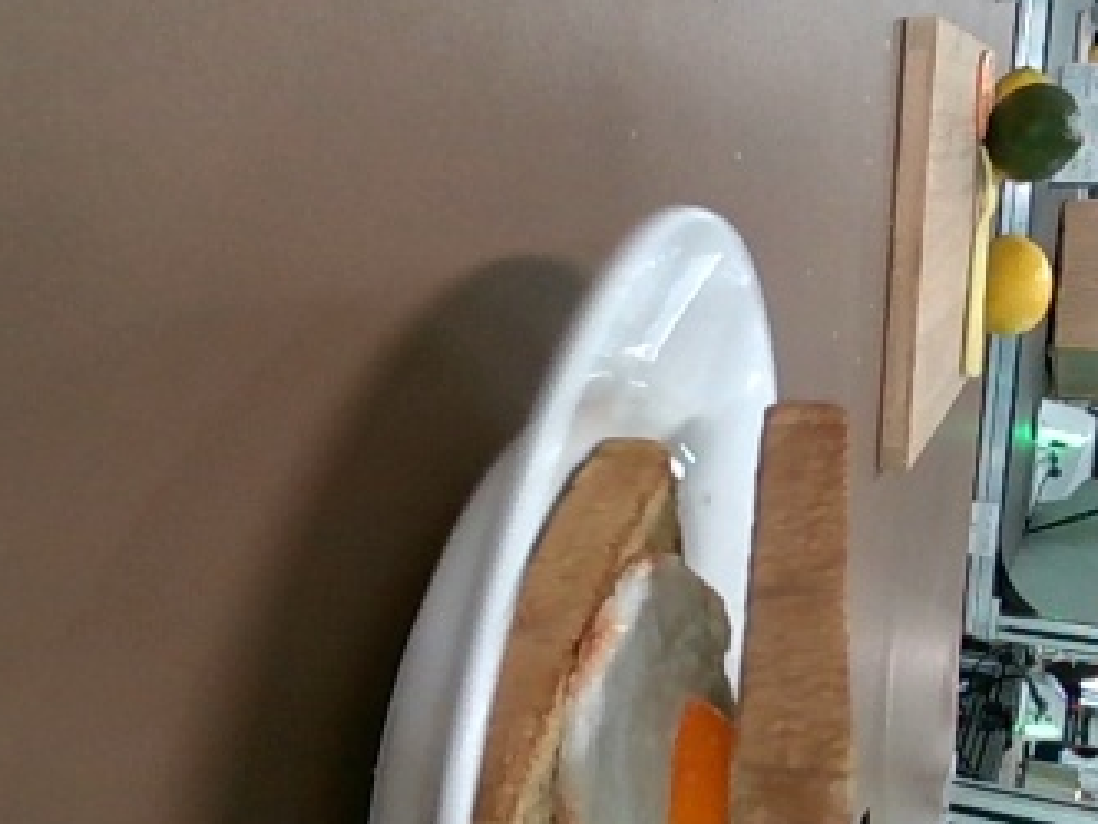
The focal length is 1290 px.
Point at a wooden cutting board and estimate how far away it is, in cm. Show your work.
Location: (944, 190)
Endpoints: (928, 440), (951, 24)
Apparent span = sqrt((951 - 928)**2 + (440 - 24)**2) = 417 px
Physical span ~ 23.9 cm
Depth = focal length * physical span / apparent span = 1290 * 23.9 / 417 = 73.9 cm
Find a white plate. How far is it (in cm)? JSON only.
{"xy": [666, 355], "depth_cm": 24.0}
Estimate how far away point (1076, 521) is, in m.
2.395
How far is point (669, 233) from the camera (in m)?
0.221
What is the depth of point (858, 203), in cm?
56.7
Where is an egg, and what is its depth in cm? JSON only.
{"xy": [649, 703], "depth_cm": 19.0}
